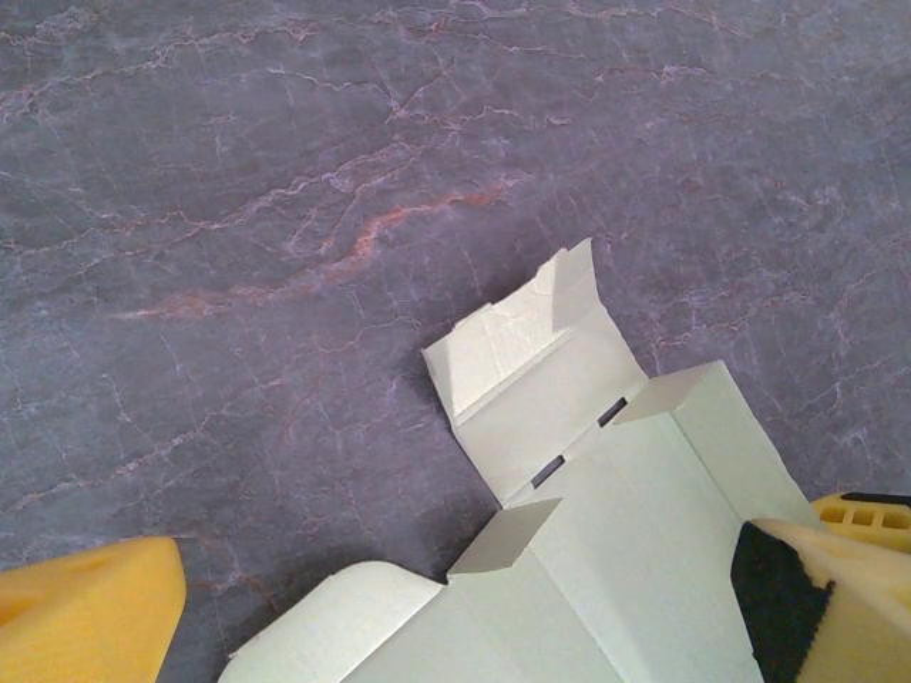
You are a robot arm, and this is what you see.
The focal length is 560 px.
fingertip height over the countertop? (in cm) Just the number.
13.6
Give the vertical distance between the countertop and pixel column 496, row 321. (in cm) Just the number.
2.1
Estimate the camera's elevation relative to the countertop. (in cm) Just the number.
22.6
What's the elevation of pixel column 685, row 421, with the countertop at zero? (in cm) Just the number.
2.6
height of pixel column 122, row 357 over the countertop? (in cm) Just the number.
0.0
